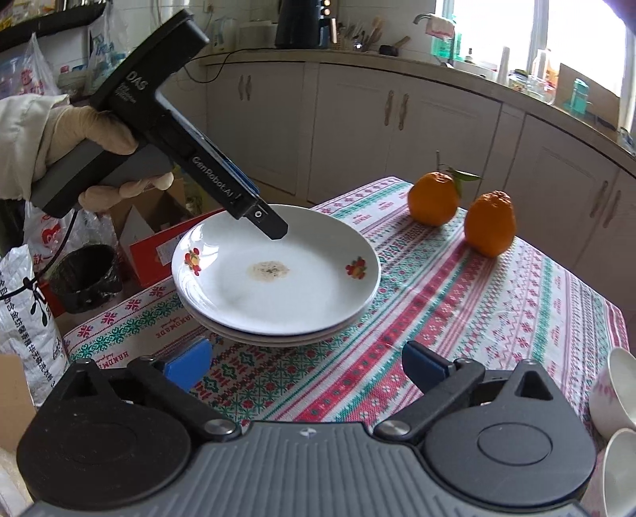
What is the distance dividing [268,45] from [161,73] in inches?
58.29

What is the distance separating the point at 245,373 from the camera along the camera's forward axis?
0.21m

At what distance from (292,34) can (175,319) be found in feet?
4.43

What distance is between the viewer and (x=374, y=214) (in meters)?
0.43

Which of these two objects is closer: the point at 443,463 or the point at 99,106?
the point at 443,463

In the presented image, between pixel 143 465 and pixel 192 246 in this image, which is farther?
pixel 192 246

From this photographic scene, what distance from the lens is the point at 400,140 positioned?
996 millimetres

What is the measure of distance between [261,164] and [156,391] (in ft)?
5.24

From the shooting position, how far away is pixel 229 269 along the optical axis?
0.27m

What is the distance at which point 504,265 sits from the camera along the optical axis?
0.36 m

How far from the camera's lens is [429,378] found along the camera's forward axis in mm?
100

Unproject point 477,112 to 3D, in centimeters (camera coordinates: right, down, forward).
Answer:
(56.1, -53.1, 75.6)

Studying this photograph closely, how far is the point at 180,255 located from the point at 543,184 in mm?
1045

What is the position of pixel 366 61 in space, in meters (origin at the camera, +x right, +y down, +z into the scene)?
(0.220, -0.788, 0.883)

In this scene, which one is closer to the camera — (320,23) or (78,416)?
(78,416)

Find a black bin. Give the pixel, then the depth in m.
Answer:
(86,278), 0.792 m

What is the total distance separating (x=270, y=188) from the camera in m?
1.57

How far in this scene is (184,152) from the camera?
161 mm
